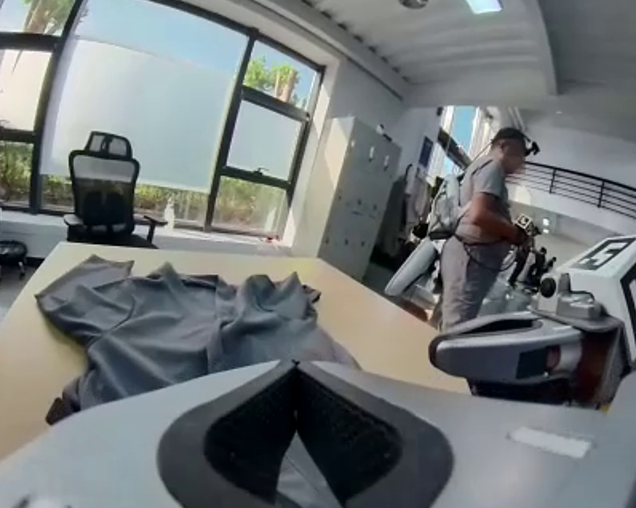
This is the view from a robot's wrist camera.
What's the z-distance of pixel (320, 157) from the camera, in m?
About 2.40 m
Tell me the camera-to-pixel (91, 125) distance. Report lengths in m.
About 1.37 m
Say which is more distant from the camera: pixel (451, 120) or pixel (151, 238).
Pixel (451, 120)
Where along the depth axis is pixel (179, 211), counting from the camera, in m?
About 2.15 m
